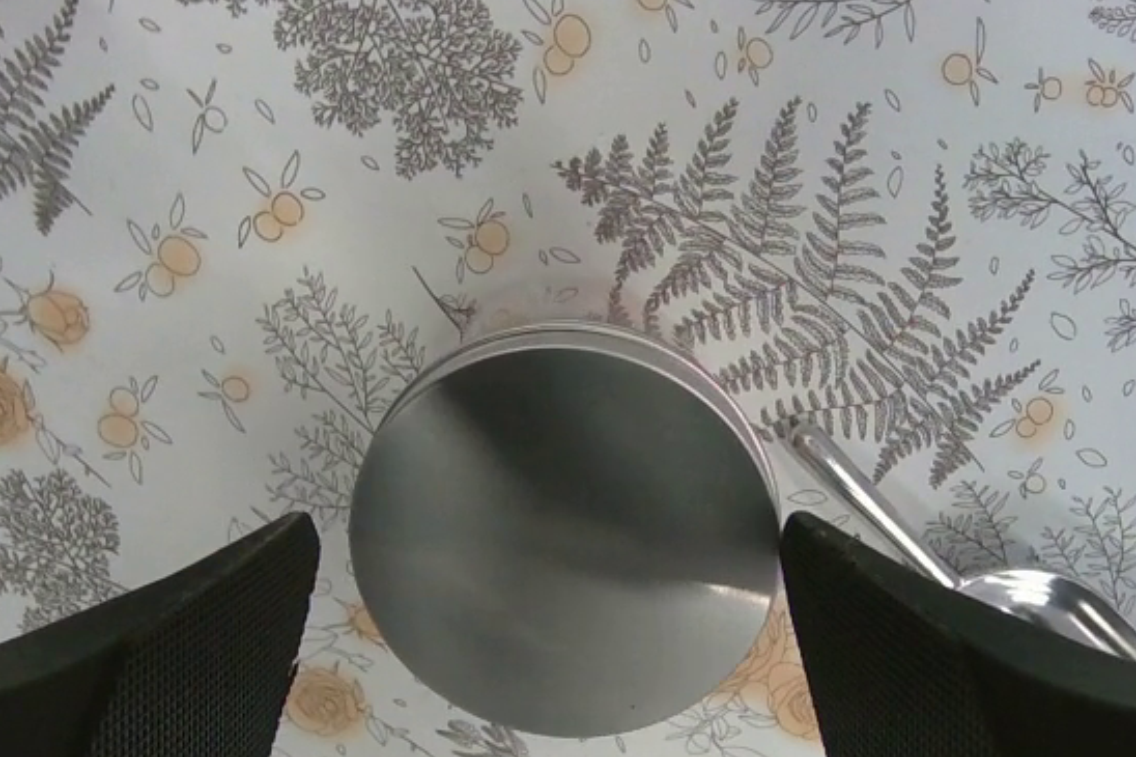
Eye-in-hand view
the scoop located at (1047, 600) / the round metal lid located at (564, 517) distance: 0.172 m.
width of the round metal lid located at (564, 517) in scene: 0.081 m.
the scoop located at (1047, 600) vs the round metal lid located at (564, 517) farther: The scoop.
